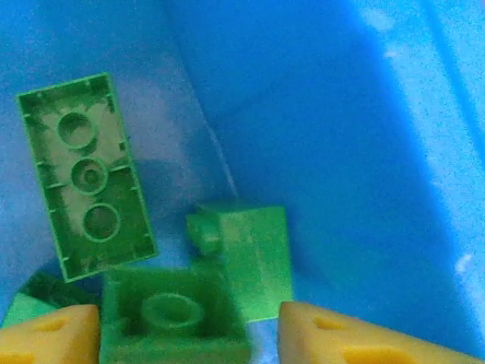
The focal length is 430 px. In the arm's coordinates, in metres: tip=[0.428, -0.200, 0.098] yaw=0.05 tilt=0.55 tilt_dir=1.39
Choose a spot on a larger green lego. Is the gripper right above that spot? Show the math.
Larger green lego: pixel (94, 201)
Going straight down, the gripper lands at: (187, 328)
Error right in the image ≈ -0.024 m
Error up in the image ≈ 0.027 m
Image right, in the arm's axes = (cos(yaw), sin(yaw)) = (cos(0.05), sin(0.05)) = (0.999, 0.050)
Image up, in the arm's axes = (-sin(yaw), cos(yaw)) = (-0.050, 0.999)
Move = error right × image right + error up × image up = -0.024 × (0.999, 0.050) + 0.027 × (-0.050, 0.999) = (-0.025, 0.026) m
Target = tip + move = (0.428, -0.200) + (-0.025, 0.026) = (0.403, -0.174) m
Length of the move = √((-0.025)² + 0.026²) = 0.036 m
Lined up (within 0.02 m)? 0.036 ≥ 0.02, so no
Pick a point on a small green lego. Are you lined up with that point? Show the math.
Small green lego: pixel (243, 236)
Going straight down, the gripper lands at: (187, 328)
Error right in the image ≈ 0.020 m
Error up in the image ≈ 0.017 m
Image right, in the arm's axes = (cos(yaw), sin(yaw)) = (cos(0.05), sin(0.05)) = (0.999, 0.050)
Image up, in the arm's axes = (-sin(yaw), cos(yaw)) = (-0.050, 0.999)
Move = error right × image right + error up × image up = 0.020 × (0.999, 0.050) + 0.017 × (-0.050, 0.999) = (0.019, 0.018) m
Target = tip + move = (0.428, -0.200) + (0.019, 0.018) = (0.447, -0.182) m
Length of the move = √(0.019² + 0.018²) = 0.026 m
Lined up (within 0.02 m)? 0.026 ≥ 0.02, so no
